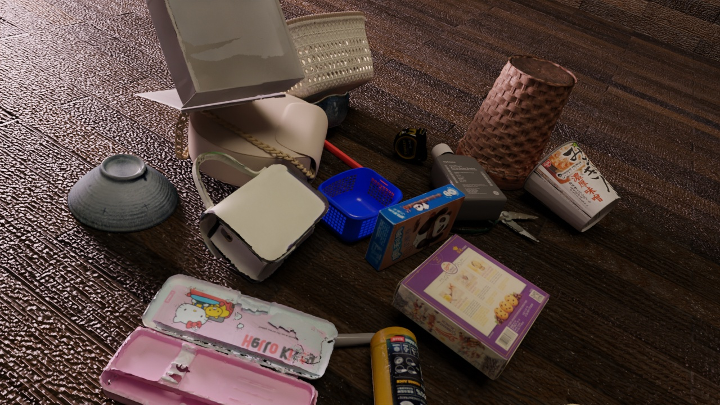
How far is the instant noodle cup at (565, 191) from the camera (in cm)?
89.8
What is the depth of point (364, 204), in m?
0.730
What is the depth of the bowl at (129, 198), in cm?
68.3
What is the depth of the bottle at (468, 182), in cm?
87.3
